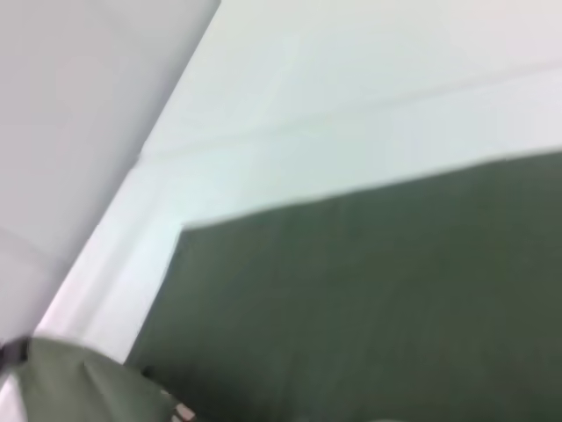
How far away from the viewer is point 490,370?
301 millimetres

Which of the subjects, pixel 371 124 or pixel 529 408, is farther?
pixel 371 124

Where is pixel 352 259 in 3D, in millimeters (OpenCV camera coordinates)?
(53, 38, 429)

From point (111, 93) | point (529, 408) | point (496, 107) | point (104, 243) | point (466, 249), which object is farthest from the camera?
point (111, 93)

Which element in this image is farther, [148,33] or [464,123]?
[148,33]

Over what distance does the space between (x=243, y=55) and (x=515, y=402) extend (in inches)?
27.16

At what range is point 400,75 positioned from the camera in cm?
52.2

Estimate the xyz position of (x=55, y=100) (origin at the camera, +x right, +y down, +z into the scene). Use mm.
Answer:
(-385, -187, 897)

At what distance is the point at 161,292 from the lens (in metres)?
0.616

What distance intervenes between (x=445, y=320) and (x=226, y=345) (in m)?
0.218

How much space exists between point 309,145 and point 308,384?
0.883 ft

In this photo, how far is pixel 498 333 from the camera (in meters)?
0.309

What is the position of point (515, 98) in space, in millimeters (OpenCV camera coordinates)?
(172, -86, 403)

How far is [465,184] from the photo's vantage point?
0.389m

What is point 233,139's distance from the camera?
0.716 metres

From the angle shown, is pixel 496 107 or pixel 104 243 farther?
pixel 104 243

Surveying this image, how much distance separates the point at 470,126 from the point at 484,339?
180 millimetres

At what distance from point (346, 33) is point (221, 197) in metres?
0.249

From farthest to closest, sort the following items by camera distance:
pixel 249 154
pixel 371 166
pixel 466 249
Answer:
pixel 249 154, pixel 371 166, pixel 466 249

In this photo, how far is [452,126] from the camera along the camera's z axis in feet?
1.423

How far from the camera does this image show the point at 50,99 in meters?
0.891

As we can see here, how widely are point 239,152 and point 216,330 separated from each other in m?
0.258

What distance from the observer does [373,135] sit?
1.642ft
